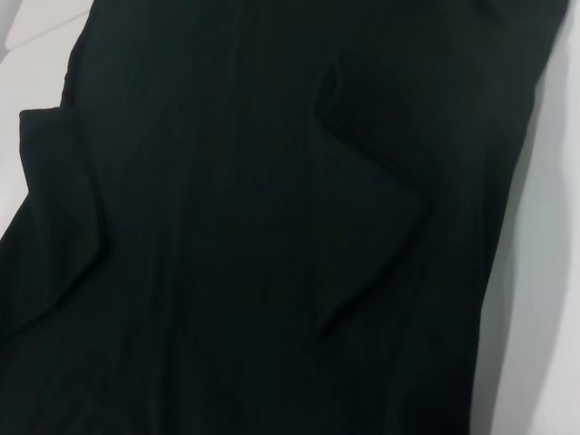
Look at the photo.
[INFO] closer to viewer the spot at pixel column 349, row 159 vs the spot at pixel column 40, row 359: The spot at pixel column 349, row 159.
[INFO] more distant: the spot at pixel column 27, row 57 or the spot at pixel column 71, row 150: The spot at pixel column 27, row 57.
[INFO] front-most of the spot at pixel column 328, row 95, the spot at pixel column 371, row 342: The spot at pixel column 371, row 342.
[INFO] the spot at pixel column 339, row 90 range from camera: 30 cm.
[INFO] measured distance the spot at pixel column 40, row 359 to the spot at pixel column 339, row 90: 29 cm.
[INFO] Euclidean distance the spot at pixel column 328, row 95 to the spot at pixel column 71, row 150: 28 cm.
